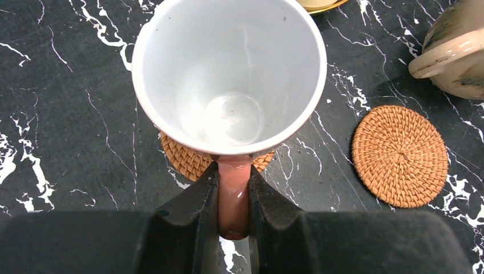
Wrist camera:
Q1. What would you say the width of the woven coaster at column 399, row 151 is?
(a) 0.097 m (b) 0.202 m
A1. (a) 0.097 m

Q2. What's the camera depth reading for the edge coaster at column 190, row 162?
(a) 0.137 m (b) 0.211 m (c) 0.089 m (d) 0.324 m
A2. (b) 0.211 m

